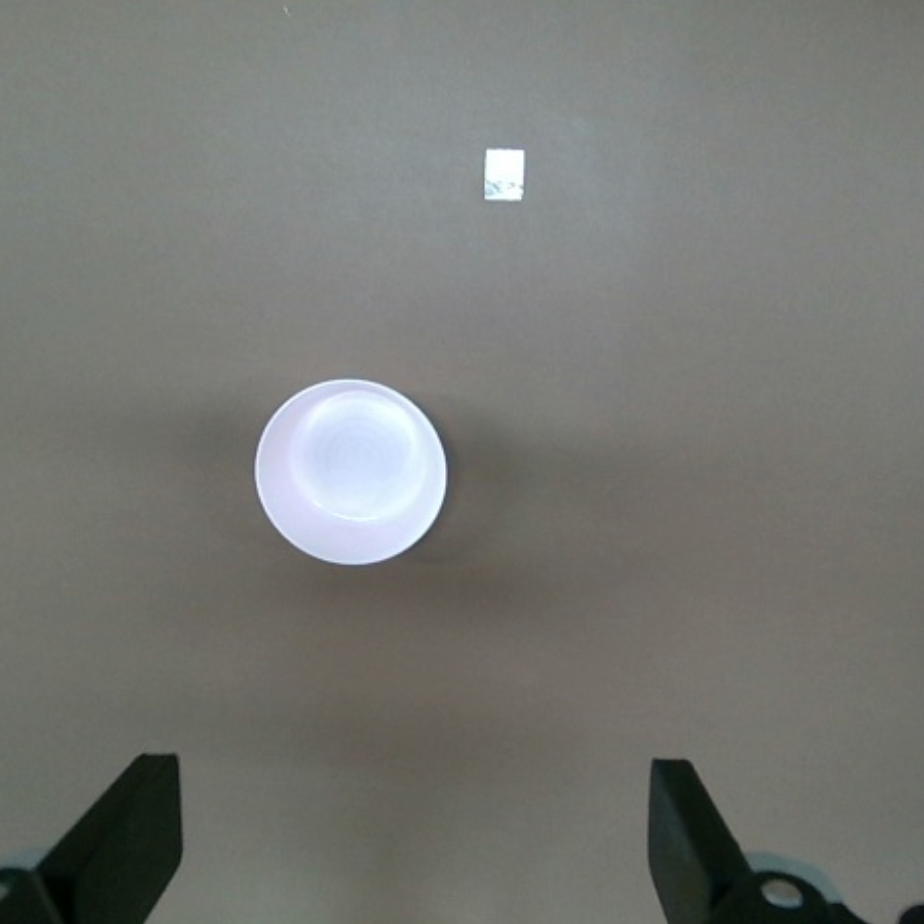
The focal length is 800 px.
**Question:** In this wrist-camera shot, is the pink bowl at column 354, row 471 to the right or the left of the small pale tag?
**Answer:** Left.

**Question:** Which is it in the photo: is the pink bowl at column 354, row 471 up or down from the small pale tag?
**Answer:** Down.

